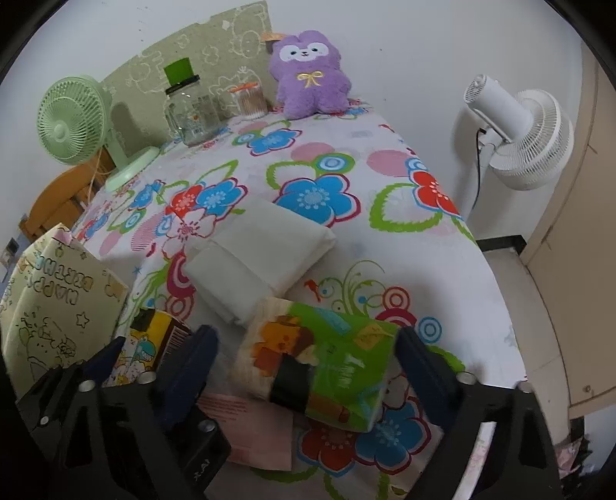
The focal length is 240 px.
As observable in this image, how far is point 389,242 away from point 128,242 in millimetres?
292

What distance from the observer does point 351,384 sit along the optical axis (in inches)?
3.57

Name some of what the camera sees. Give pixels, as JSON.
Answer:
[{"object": "white fan", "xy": [516, 131]}]

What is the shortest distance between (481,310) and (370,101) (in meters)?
0.54

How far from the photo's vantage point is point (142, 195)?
0.31 meters

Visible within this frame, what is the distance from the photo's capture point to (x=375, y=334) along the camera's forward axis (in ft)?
0.33

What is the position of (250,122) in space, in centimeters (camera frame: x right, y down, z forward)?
(-11.1, -28.4, 40.7)

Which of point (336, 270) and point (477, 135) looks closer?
point (336, 270)

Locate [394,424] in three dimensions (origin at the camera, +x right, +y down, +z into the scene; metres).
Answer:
(0.045, 0.082, 0.094)

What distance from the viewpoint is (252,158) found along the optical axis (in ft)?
0.95

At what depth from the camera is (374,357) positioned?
96 mm

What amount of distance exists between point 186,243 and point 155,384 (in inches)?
6.57

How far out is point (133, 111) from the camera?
406 mm

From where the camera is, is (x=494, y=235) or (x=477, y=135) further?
(x=494, y=235)

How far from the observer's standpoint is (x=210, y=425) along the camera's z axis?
71 mm

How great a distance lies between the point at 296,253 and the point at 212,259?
5.5 cm

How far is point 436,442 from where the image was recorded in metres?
0.08

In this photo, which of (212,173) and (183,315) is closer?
(183,315)
